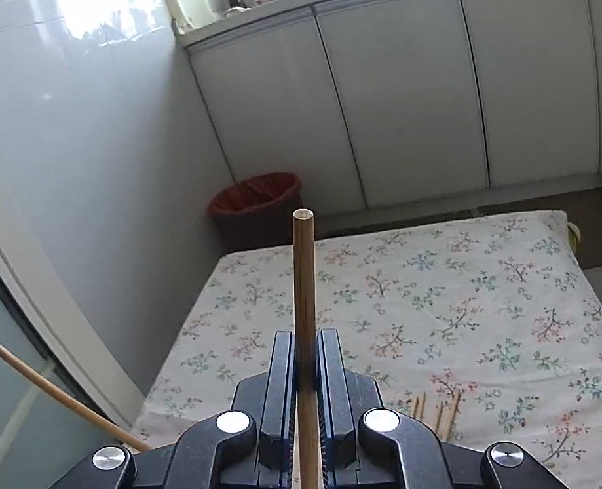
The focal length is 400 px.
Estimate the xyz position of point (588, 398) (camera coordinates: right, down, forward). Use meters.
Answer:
(0.293, 0.159, 0.314)

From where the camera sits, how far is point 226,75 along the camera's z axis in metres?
1.099

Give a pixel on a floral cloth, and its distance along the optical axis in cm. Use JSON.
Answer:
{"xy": [470, 303], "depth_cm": 49.2}

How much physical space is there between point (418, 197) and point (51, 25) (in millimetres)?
1085

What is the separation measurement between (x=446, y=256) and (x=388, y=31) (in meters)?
0.698

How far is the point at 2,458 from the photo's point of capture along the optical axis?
306 millimetres

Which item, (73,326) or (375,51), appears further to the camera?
(375,51)

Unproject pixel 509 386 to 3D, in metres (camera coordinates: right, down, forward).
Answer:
(0.222, 0.152, 0.372)

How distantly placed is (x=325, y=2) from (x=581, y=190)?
0.990 metres

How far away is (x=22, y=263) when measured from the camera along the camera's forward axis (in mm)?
402

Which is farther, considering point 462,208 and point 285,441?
point 462,208

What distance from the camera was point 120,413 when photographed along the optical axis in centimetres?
50.9

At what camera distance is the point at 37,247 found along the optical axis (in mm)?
430

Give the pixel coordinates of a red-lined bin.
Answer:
(256,198)

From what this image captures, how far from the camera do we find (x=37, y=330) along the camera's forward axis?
0.403 meters

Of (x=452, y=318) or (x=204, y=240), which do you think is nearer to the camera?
(x=452, y=318)

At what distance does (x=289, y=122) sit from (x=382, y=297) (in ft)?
2.469

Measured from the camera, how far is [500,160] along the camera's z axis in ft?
3.596

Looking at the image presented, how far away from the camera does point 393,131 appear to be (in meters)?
1.110
